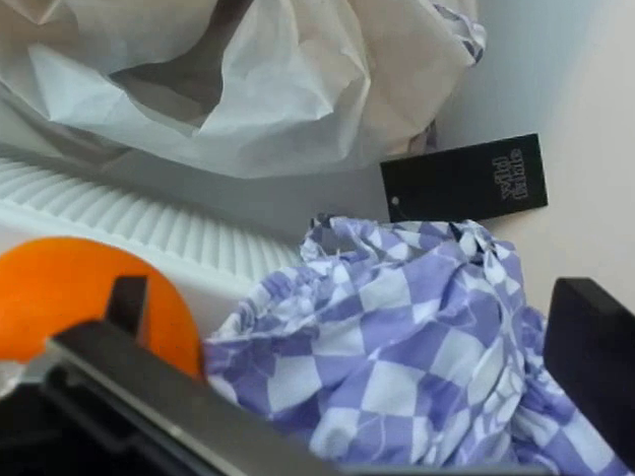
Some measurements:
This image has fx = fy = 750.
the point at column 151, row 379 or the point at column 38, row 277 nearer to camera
The point at column 151, row 379 is in front.

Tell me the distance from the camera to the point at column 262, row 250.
Looks like 0.315 m.

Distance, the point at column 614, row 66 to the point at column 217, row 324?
Roughly 0.289 m in a straight line.

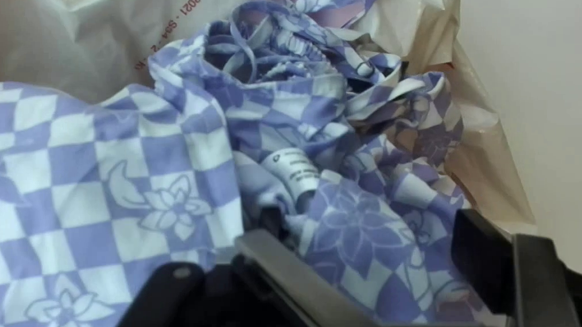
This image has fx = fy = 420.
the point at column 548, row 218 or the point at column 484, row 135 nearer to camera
The point at column 484, row 135 is in front.

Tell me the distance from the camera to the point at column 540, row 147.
Looks like 0.360 m.

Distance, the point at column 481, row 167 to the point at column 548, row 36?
Roughly 0.139 m in a straight line.

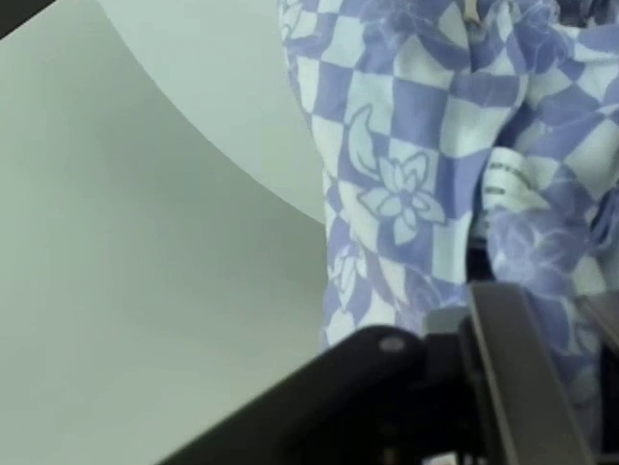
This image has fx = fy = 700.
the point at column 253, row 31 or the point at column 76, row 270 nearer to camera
The point at column 253, row 31 is in front.

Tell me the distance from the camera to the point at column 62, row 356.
Looks like 1.155 m.

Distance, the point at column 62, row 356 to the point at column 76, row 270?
Roughly 0.153 m in a straight line.

